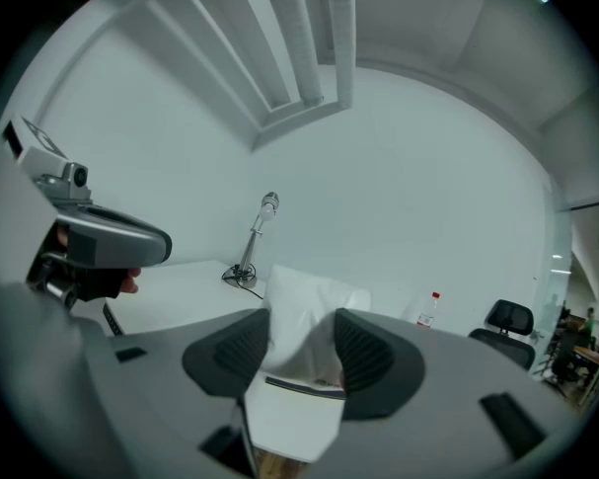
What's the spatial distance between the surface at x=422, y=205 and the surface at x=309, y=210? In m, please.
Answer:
0.568 metres
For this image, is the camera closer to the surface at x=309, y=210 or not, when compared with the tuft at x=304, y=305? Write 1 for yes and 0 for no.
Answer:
0
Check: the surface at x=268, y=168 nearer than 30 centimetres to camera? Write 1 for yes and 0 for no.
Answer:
0
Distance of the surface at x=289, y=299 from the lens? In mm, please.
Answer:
116 millimetres
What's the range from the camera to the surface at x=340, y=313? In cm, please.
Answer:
10.3 centimetres
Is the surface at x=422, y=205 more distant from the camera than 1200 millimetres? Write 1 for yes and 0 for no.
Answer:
0
